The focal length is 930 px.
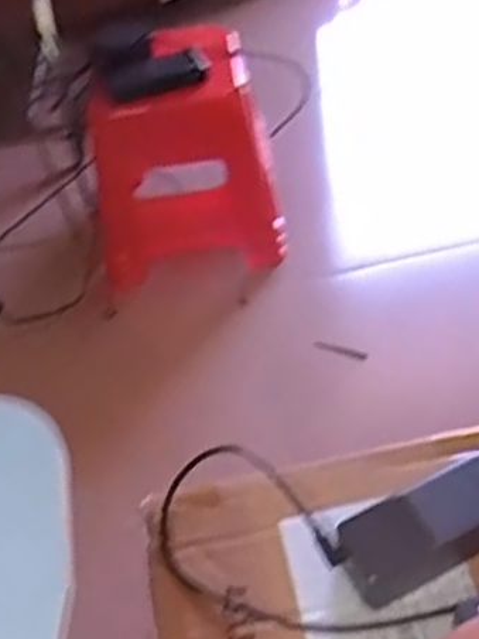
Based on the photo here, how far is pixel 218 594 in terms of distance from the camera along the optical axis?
27.12 inches

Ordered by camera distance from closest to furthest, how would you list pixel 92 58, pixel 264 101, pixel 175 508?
pixel 175 508 → pixel 92 58 → pixel 264 101

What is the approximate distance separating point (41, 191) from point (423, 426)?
73.8 cm

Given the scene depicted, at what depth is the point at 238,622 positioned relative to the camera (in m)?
0.678

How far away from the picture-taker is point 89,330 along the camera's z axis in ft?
5.129

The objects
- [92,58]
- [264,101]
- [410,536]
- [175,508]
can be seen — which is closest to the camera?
[410,536]

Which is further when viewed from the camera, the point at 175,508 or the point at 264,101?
the point at 264,101

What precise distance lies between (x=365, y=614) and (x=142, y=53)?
1.193 meters

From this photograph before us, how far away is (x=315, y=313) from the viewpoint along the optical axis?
1537 millimetres

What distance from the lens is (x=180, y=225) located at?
1680 millimetres

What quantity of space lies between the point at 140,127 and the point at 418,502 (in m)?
1.064

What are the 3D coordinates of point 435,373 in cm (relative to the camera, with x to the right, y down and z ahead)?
(31.8, 8.8, 149.6)

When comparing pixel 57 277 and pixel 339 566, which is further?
pixel 57 277

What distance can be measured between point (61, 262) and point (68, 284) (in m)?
0.040

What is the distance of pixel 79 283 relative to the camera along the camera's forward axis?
5.174 ft

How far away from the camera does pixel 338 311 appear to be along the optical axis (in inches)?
60.86

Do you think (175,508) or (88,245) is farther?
(88,245)

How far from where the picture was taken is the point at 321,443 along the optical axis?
4.778 ft

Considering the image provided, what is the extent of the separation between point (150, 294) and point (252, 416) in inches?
10.34

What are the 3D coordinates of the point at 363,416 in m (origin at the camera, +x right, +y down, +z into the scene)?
(0.199, 0.155, 1.489)

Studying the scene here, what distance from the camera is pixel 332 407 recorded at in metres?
1.487

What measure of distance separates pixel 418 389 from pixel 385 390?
0.055 m

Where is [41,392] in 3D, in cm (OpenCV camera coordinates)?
(-31.6, 11.7, 153.6)
